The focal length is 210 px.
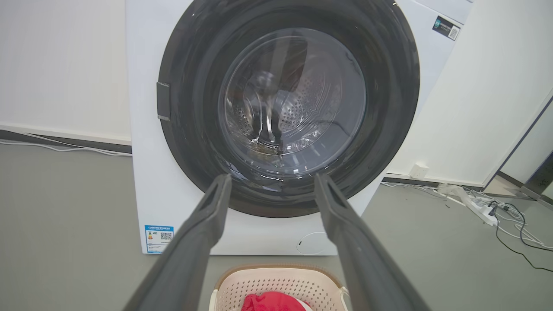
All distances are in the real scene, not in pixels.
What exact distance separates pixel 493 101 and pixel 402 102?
1.210 meters

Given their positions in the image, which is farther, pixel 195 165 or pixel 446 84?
pixel 446 84

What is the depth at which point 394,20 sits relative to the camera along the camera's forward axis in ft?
1.089

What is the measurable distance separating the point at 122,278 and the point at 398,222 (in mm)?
992

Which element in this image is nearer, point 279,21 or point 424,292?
point 279,21

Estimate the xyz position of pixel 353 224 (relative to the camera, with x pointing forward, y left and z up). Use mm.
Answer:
(71, -27, -26)

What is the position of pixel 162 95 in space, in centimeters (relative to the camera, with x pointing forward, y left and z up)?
(35.4, 19.2, 9.3)

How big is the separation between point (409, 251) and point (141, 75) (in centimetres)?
97.4

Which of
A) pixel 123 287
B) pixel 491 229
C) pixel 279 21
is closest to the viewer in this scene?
pixel 279 21

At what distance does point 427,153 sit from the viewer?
4.011ft

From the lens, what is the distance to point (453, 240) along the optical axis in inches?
34.05

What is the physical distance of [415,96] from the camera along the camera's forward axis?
0.390 m

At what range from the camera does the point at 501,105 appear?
3.703ft

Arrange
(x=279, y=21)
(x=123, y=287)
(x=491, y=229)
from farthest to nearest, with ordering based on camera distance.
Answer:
(x=491, y=229)
(x=123, y=287)
(x=279, y=21)

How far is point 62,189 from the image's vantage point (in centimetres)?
67.3

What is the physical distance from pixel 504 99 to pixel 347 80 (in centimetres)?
134.6

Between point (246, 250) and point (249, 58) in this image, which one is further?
point (246, 250)

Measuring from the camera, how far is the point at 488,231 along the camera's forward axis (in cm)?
97.4

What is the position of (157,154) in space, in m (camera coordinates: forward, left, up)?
(0.425, 0.240, -0.010)

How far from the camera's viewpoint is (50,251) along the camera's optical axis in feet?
1.633

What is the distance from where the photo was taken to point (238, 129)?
442 mm

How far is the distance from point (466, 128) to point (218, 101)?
143.2 centimetres

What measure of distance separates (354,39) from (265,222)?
0.458 metres
